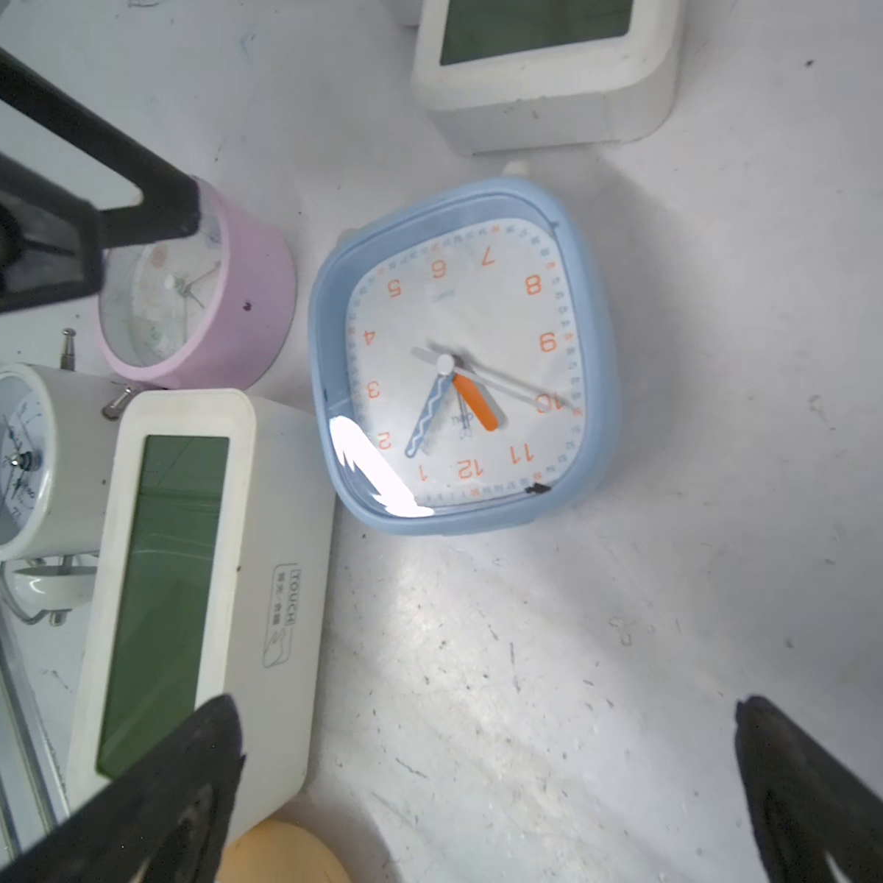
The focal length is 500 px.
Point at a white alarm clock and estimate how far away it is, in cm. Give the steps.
Pixel: (528, 75)
Endpoints: (412, 77), (676, 77)
Span in the image = 676 - 412 = 264 px
Actual span ≈ 9.0 cm
Distance = focal length · actual span / span in the image = 500 · 9.0 / 264 = 17.0 cm
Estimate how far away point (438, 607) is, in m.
0.177
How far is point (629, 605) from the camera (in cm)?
15.5
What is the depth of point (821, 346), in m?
0.146
